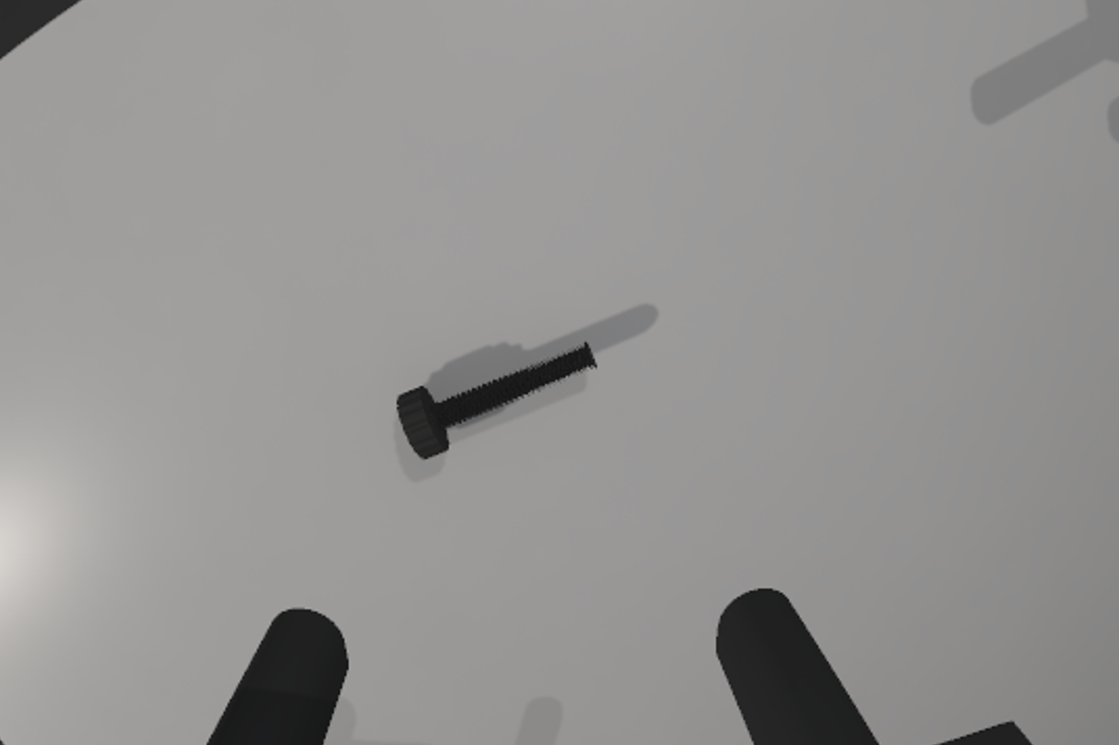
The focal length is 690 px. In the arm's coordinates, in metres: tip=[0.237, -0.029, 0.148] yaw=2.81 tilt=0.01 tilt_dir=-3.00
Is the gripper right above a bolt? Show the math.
Bolt: at (435, 420)
Going straight down, the gripper lands at: (518, 406)
Gap right in the image ≈ -0.028 m
Gap up in the image ≈ 0.001 m
Image right, in the arm's axes = (cos(yaw), sin(yaw)) = (cos(2.81), sin(2.81)) = (-0.946, 0.326)
Image up, in the arm's axes = (-sin(yaw), cos(yaw)) = (-0.326, -0.946)
Move = gap right × image right + gap up × image up = -0.028 × (-0.946, 0.326) + 0.001 × (-0.326, -0.946) = (0.026, -0.010) m
Goal = tip + move = (0.237, -0.029) + (0.026, -0.010) = (0.263, -0.039) m
Length of the move = √(0.026² + (-0.010)²) = 0.028 m
Lined up (within 0.02 m)? 0.028 ≥ 0.02, so no
